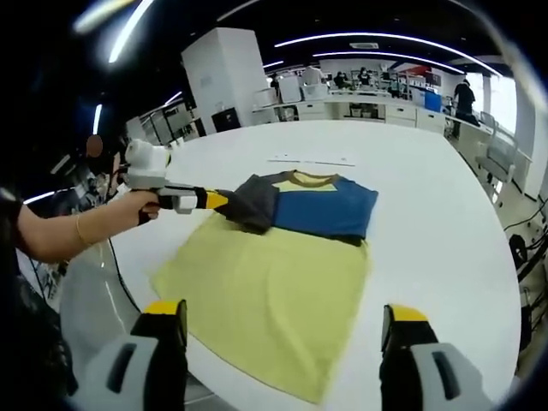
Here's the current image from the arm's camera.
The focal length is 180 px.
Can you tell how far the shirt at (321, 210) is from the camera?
~1.1 ft
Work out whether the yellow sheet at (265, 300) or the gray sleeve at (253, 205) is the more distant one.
the gray sleeve
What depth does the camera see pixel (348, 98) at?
~6.1 ft
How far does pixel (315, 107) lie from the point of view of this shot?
~6.4 ft
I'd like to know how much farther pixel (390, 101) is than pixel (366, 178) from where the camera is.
~4.0 ft
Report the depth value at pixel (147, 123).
~13.5 ft
